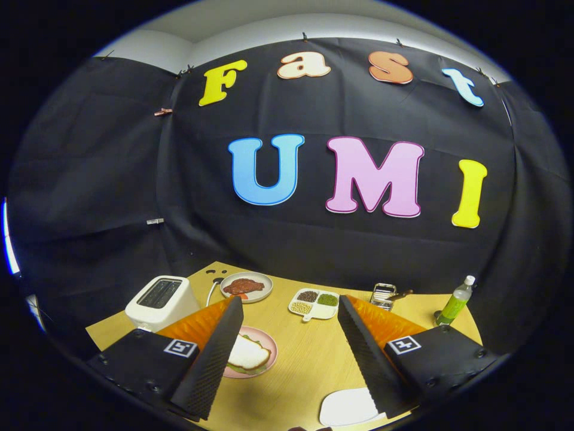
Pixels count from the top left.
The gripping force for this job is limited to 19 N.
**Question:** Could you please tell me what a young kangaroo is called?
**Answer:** A joey

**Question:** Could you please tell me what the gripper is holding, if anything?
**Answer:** The gripper does not appear to be holding anything.

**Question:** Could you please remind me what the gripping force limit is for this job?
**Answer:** The gripping force limit is 19 N.

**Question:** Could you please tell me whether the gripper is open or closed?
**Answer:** It is open.

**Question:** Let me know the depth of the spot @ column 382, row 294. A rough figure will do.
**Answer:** 22 inches.

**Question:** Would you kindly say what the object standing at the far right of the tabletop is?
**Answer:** A bottle with a green label

